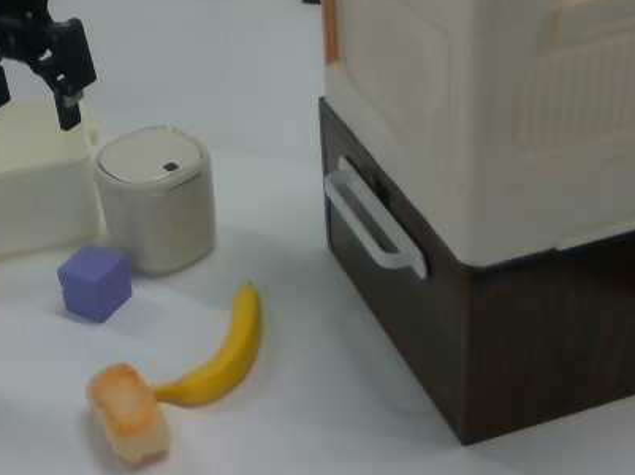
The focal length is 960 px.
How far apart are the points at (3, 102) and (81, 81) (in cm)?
12.7
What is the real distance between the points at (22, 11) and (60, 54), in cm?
4.7
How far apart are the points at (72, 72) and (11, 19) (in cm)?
7.1
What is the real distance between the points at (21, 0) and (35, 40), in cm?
3.8
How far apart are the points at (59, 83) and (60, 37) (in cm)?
4.9
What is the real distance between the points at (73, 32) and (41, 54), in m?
0.05
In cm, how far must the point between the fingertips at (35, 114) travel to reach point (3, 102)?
4.4
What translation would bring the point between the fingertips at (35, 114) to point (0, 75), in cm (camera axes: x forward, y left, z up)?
1.2, 3.4, 3.8
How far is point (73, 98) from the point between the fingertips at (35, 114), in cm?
6.1
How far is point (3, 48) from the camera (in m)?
0.85
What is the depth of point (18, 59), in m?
0.84
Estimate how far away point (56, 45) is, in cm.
80.1
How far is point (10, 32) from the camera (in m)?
0.82
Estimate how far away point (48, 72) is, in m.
0.83
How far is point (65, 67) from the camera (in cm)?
80.9
